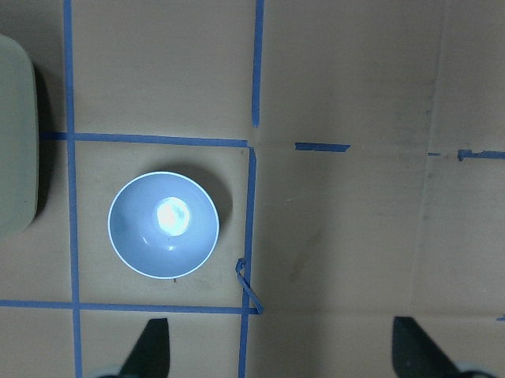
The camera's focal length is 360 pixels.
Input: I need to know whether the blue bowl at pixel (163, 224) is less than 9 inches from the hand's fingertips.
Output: no
